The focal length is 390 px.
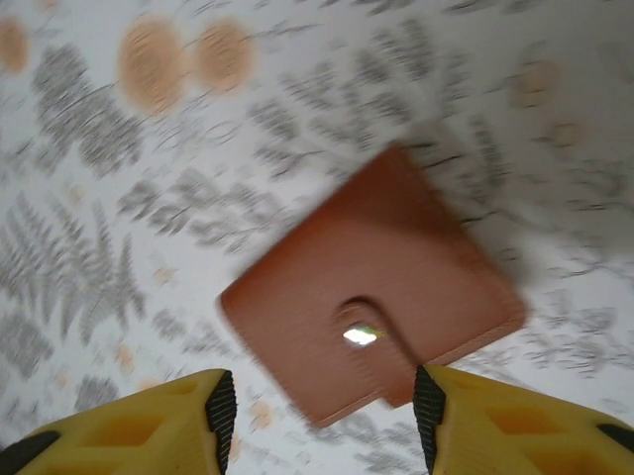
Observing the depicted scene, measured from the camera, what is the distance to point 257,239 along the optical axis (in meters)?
0.18

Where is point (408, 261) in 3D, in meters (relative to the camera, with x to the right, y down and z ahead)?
(0.031, 0.009, 0.137)

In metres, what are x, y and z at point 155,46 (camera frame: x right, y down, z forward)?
(-0.076, -0.088, 0.176)

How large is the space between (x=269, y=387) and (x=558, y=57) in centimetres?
18.0

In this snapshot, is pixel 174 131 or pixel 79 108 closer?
pixel 174 131

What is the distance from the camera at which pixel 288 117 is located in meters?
0.16

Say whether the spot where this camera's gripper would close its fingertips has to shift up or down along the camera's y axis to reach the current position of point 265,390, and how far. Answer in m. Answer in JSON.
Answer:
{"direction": "down", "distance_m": 0.042}

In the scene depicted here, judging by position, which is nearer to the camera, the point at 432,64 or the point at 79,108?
the point at 432,64

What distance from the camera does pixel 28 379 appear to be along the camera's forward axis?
0.962 ft

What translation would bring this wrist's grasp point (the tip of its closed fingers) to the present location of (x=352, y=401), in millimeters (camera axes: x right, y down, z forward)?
(12, 32, 66)

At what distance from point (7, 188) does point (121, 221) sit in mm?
105

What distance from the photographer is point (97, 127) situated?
203mm

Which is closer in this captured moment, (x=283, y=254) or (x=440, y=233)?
(x=440, y=233)

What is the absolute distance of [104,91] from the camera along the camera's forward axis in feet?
0.64

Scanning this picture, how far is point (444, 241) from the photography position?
0.13 m

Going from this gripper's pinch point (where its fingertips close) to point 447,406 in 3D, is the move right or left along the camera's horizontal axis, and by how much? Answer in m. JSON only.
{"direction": "right", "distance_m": 0.023}

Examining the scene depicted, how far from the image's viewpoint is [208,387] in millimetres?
79

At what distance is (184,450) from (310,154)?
0.12m

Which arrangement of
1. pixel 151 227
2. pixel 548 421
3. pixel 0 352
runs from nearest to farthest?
1. pixel 548 421
2. pixel 151 227
3. pixel 0 352

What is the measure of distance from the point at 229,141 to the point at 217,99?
19 mm

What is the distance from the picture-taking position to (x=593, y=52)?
0.369 feet

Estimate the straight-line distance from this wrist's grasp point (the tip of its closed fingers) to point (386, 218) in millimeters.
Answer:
64

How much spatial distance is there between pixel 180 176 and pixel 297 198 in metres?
0.06

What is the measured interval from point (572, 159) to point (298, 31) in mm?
107

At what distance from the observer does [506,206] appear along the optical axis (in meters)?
0.13

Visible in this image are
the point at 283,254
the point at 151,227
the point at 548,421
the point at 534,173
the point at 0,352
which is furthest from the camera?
the point at 0,352

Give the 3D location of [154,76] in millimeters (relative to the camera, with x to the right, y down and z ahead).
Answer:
(-78, -76, 180)
